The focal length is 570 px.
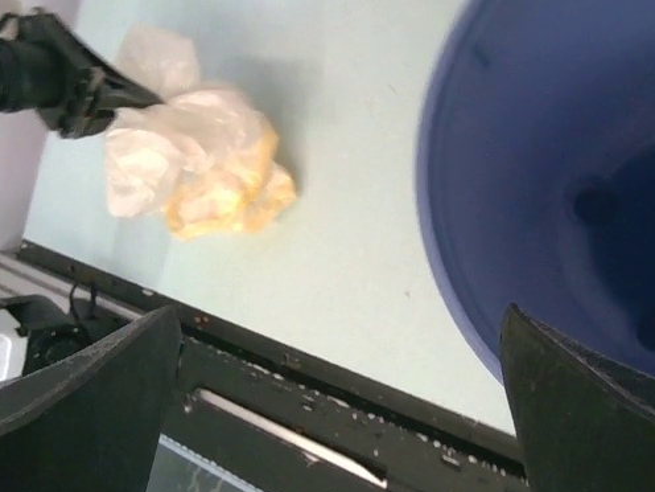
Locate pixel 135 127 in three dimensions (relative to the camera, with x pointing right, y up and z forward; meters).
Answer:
(-0.169, 0.104, 0.507)

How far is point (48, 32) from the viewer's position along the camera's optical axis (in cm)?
48.5

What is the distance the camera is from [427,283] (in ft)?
1.716

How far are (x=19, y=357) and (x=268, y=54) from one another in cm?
41.2

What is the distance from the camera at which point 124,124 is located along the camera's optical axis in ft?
1.677

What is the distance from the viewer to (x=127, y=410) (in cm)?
11.2

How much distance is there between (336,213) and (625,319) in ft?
0.921

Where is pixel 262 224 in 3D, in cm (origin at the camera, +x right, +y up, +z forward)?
(-6.8, 2.3, 60.4)

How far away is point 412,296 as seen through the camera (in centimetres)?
52.9

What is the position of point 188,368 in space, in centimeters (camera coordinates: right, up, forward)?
(-15.9, -14.0, 65.3)

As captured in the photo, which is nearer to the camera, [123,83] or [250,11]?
[123,83]

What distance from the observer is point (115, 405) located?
10.7 cm

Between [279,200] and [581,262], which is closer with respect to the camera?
[581,262]

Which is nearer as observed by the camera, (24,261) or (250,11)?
(250,11)

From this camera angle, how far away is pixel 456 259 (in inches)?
9.38

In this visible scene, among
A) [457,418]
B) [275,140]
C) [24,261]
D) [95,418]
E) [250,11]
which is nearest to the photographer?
[95,418]

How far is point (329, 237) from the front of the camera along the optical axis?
581 mm

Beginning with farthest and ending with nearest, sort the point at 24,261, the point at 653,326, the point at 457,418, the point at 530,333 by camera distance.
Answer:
the point at 24,261 > the point at 457,418 > the point at 653,326 > the point at 530,333

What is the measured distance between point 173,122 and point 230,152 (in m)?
0.057

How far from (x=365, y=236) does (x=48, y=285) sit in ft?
1.577

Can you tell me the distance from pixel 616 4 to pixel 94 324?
631 millimetres

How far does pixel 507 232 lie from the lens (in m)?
0.305

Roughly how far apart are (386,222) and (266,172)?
0.129m
